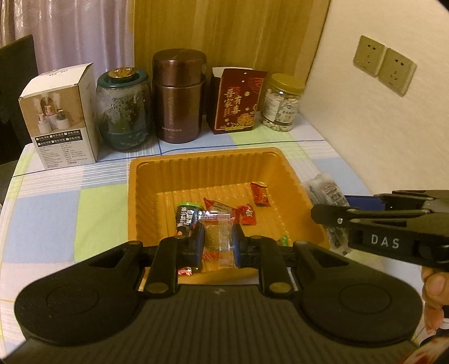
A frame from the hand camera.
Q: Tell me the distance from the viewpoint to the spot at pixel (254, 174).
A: about 0.395 meters
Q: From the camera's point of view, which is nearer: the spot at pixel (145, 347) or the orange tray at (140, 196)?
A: the spot at pixel (145, 347)
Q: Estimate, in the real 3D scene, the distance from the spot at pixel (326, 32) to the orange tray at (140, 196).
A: about 0.635 meters
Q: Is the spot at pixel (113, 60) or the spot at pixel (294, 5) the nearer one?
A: the spot at pixel (294, 5)
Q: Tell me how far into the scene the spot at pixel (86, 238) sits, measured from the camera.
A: about 0.276 meters
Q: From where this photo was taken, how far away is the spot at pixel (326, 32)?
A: about 0.439 meters
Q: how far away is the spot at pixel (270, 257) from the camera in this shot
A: about 0.081 meters
